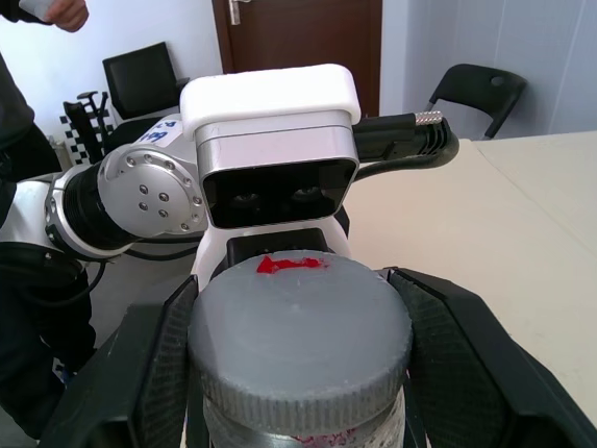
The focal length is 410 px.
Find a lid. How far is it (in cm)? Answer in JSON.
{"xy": [300, 339], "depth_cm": 7.9}
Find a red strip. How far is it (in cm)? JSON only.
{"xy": [270, 266], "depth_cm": 10.2}
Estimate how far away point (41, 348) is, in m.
0.919
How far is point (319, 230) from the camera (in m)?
0.135
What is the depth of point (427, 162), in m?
0.126
